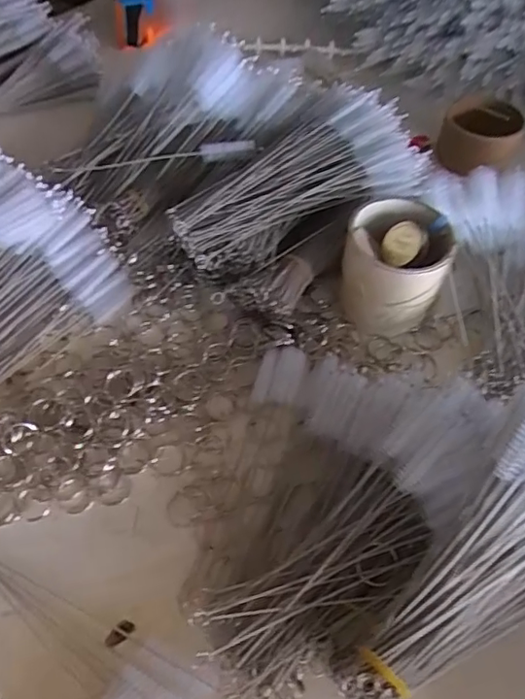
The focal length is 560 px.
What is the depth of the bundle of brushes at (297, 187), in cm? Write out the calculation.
Endpoints: (175, 234), (402, 126)
Real size ≈ 21.6 cm
Apparent size = √((402 − 175)² + (234 − 126)²) = 251 px
Distance = focal length × real size ÷ apparent size = 560 × 21.6 ÷ 251 = 48.2 cm
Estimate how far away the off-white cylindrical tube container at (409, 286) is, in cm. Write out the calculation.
Endpoints: (392, 198), (392, 337)
Real size ≈ 11.4 cm
Apparent size = 337 − 198 = 139 px
Distance = focal length × real size ÷ apparent size = 560 × 11.4 ÷ 139 = 45.9 cm
